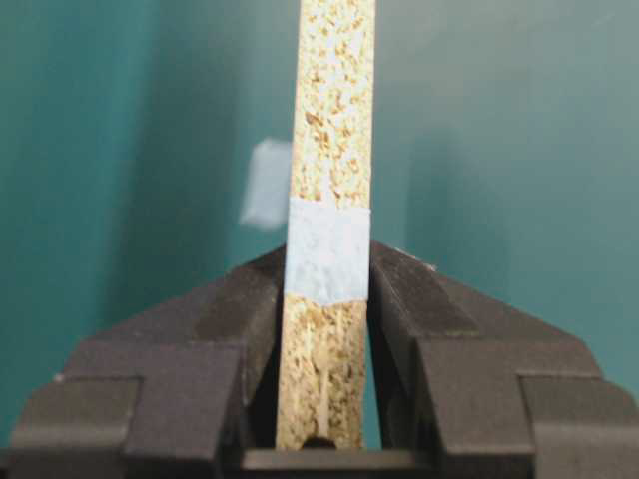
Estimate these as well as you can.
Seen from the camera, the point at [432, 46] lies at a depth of 265 mm.
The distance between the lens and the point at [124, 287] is 267 mm.
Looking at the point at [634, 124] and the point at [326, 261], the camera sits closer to the point at [326, 261].
